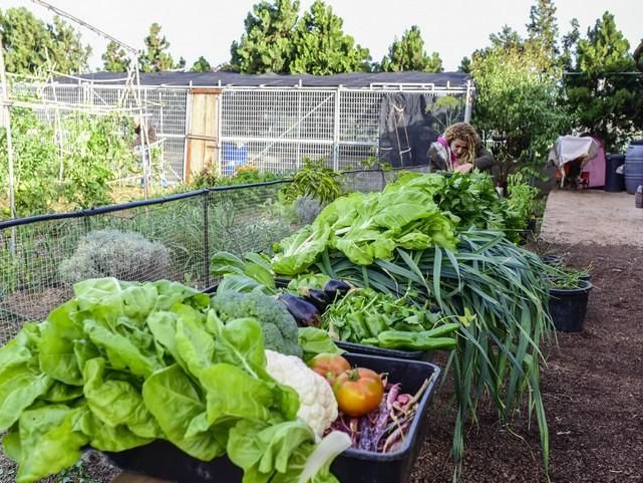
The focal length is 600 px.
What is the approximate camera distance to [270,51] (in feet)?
78.3

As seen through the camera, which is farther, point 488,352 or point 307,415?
point 488,352

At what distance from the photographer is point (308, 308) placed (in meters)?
1.94

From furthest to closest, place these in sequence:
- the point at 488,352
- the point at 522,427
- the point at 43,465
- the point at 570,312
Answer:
1. the point at 570,312
2. the point at 522,427
3. the point at 488,352
4. the point at 43,465

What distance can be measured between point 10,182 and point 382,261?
4.43 metres

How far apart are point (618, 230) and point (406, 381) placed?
9535mm

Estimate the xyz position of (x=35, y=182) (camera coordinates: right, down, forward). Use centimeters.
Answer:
(-332, -69, 696)

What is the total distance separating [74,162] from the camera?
7.63 m

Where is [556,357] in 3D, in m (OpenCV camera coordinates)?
(1.64, 0.81, 4.19)

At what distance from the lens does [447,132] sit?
6.03m

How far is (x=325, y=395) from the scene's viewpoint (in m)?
1.25

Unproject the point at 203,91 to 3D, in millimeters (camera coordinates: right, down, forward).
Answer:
(-2803, -3541, 14198)

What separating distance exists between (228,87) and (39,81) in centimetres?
637

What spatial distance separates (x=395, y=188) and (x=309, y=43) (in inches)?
853

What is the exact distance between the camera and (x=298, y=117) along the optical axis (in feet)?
44.7

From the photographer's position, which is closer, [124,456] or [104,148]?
[124,456]

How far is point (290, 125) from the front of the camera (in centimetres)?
1373

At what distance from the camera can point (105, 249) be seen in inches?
141

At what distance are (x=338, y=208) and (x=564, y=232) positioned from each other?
7.59 meters

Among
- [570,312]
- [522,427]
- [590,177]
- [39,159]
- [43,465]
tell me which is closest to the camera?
[43,465]

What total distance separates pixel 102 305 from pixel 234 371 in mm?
350

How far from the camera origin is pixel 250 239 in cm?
440

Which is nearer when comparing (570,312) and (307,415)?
(307,415)
